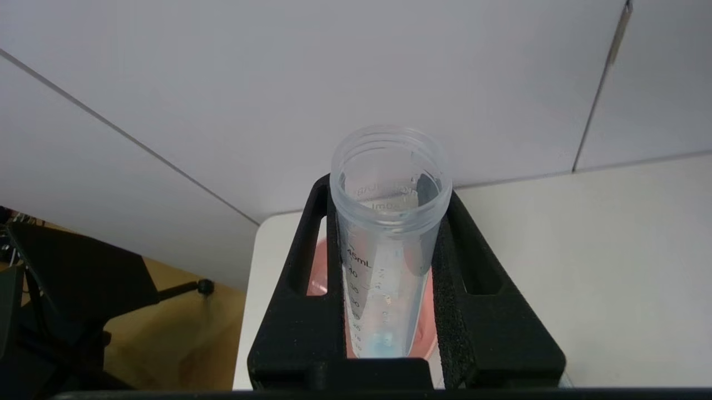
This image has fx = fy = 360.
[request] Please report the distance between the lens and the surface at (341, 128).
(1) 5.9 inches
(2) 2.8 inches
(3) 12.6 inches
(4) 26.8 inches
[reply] 3
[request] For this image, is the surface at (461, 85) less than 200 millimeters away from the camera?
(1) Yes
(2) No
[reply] 2
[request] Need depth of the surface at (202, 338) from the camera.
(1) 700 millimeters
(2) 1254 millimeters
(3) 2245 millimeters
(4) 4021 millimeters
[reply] 2
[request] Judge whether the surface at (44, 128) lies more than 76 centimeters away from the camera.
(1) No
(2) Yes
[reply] 1
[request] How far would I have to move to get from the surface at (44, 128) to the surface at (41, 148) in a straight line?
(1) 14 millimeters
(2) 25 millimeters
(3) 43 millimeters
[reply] 3
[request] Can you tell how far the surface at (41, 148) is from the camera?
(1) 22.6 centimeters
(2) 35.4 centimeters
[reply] 2
